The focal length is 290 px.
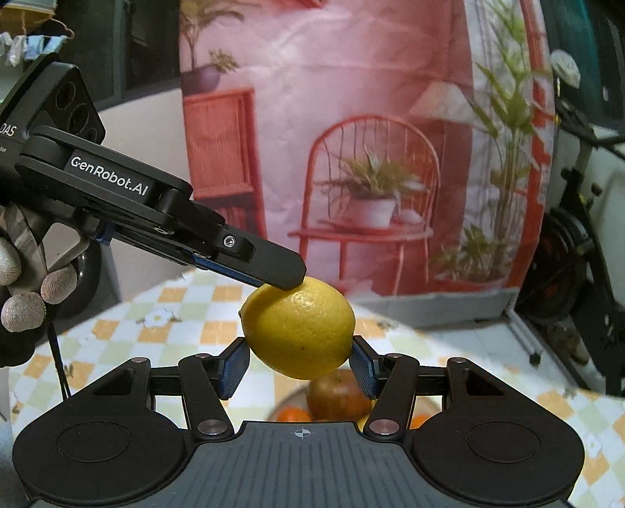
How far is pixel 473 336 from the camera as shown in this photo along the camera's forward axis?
1.051 metres

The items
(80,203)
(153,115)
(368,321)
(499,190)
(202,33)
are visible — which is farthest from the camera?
(153,115)

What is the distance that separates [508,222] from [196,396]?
111.2 centimetres

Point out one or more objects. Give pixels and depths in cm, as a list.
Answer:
- pink printed backdrop (371, 156): 75.9 cm
- bowl (292, 398): 29.4 cm
- reddish apple (338, 395): 25.5 cm

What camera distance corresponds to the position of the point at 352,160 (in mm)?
765

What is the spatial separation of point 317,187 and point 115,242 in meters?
1.004

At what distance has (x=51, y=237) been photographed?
11.1 cm

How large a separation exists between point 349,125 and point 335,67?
0.172 metres

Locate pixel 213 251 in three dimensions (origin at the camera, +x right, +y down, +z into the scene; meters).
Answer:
(-0.036, -0.009, 0.120)

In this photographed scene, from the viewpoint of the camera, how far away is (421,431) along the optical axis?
0.175ft

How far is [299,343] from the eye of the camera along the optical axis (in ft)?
0.408

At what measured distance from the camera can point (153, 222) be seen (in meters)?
0.091

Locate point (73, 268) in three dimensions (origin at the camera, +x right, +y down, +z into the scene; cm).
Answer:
(-12.6, -0.3, 12.8)

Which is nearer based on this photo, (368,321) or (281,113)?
(368,321)

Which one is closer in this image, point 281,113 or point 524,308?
point 281,113

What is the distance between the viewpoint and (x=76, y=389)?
304 mm

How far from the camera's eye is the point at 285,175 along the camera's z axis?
2.581 feet

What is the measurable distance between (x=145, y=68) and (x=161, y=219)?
1.421 m
